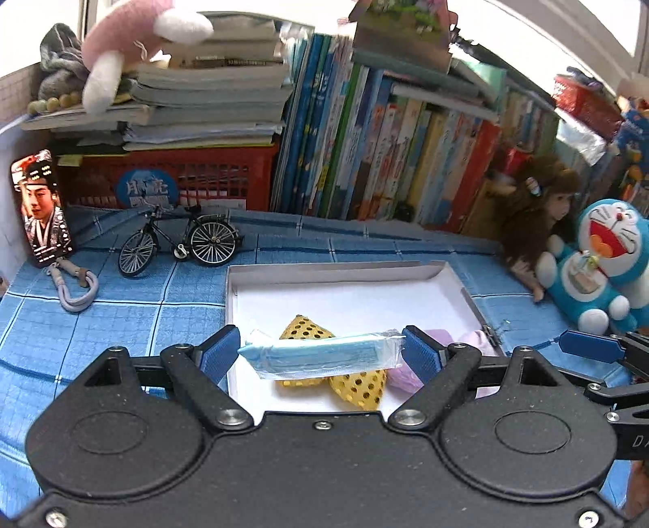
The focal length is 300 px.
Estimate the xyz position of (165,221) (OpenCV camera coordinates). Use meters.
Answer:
(-0.219, -0.048, 0.381)

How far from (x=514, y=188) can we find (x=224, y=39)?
0.520m

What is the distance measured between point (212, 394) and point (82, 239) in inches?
17.39

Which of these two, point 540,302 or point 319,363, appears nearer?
point 319,363

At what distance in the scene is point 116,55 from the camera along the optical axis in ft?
0.791

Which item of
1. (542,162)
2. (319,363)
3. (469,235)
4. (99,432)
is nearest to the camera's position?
(99,432)

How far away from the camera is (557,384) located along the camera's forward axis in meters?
0.063

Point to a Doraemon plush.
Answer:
[600,260]

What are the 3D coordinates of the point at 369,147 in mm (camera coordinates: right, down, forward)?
(72, -169, 449)

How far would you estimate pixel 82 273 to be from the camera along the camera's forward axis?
0.973ft

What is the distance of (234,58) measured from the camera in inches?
12.00

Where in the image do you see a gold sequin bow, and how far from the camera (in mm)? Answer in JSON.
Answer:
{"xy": [357, 385], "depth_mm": 254}

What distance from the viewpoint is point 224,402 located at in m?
0.064

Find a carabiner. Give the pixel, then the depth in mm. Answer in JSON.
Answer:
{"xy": [90, 296], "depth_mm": 275}

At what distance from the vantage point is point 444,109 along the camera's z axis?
424 millimetres

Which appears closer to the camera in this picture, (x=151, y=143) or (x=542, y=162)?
(x=151, y=143)

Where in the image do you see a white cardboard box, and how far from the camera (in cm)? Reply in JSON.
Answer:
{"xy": [340, 272], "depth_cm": 37.8}

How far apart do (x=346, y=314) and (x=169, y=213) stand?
0.917ft

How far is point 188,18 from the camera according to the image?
249mm

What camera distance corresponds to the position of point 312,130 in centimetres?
39.1

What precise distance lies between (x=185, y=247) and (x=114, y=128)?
202 millimetres

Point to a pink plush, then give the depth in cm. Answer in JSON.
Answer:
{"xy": [134, 36], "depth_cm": 24.2}

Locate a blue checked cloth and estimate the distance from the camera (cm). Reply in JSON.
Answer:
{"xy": [121, 308], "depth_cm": 29.0}
